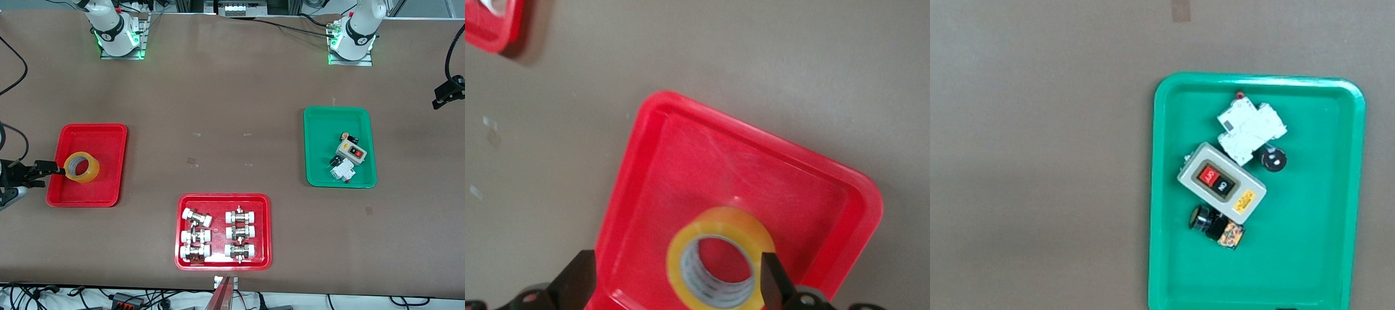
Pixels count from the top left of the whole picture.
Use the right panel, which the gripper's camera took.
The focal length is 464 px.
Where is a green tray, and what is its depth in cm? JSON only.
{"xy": [1172, 198], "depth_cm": 60.6}
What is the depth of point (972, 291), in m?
0.632
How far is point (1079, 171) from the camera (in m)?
0.613
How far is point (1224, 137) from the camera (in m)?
0.570
